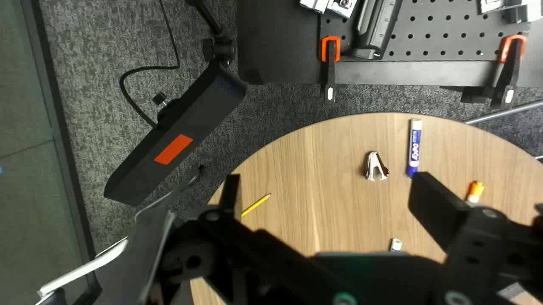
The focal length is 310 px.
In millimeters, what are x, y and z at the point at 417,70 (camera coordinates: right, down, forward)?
(245, -140, 528)

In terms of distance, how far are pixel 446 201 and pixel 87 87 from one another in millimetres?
1673

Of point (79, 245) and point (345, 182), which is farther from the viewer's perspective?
point (79, 245)

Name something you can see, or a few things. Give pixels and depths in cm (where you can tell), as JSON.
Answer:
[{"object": "pencil", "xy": [256, 205], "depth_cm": 70.3}, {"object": "stand", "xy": [199, 114]}]

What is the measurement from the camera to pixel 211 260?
106mm

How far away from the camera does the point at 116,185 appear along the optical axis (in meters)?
0.296

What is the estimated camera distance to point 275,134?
55.09 inches

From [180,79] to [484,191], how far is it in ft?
3.962

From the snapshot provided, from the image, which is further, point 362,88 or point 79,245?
point 79,245

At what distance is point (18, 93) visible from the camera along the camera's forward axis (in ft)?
4.242

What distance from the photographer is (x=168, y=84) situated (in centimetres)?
140.8

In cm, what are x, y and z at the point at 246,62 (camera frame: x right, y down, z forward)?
(-4.6, -15.9, 54.6)

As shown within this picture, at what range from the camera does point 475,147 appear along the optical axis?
592 millimetres

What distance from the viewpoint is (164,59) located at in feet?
4.516

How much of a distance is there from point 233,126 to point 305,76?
0.907m

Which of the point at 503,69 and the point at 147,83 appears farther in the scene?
the point at 147,83

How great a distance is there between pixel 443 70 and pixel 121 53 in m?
1.338

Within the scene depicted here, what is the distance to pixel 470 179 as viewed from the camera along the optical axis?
612 millimetres
